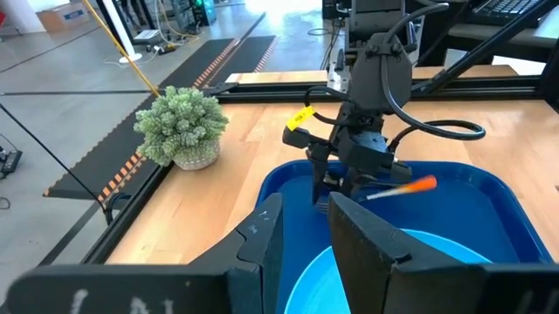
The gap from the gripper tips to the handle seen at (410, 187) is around 358 mm.
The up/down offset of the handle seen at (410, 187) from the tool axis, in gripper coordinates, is 125 mm down.
